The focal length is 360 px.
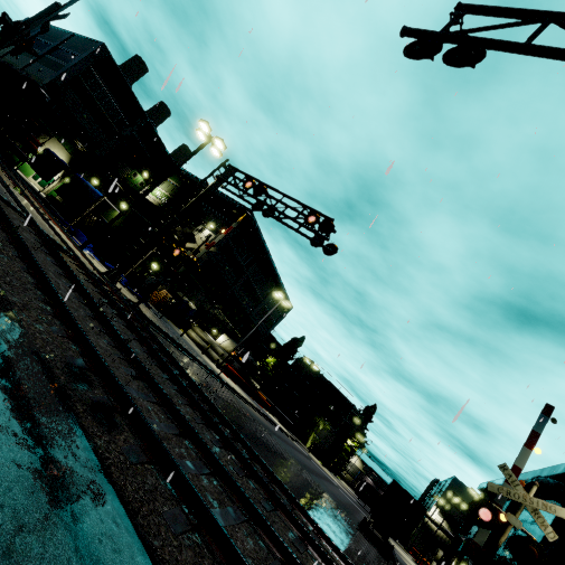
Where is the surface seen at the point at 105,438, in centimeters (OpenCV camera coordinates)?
(-213, 185, 420)

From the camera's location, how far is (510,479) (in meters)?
11.4

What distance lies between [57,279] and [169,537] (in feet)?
24.1

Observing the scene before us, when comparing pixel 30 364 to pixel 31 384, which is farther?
pixel 30 364

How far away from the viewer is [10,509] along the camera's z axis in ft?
7.68

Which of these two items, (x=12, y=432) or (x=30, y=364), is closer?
(x=12, y=432)

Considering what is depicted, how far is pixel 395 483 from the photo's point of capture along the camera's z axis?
22635mm

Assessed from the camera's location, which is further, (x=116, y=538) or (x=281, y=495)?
(x=281, y=495)

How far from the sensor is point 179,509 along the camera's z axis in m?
4.02

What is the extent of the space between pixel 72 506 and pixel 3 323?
281 centimetres

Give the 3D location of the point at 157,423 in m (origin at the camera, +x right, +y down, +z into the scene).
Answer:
(-2.19, 2.43, 6.12)

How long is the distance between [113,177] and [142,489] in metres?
45.0

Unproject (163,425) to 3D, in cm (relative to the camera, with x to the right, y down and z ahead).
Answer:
(-214, 255, 634)

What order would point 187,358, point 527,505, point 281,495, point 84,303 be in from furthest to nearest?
point 187,358
point 527,505
point 281,495
point 84,303

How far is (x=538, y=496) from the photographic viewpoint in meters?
22.0

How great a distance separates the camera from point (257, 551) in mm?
5248

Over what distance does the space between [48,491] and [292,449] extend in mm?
34673

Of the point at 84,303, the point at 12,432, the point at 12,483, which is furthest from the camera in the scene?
the point at 84,303

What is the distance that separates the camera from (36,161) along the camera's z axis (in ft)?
82.9

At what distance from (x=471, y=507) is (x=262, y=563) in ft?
29.0

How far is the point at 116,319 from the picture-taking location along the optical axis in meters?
11.2

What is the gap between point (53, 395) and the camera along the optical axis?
4054 millimetres

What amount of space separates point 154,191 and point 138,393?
44692mm
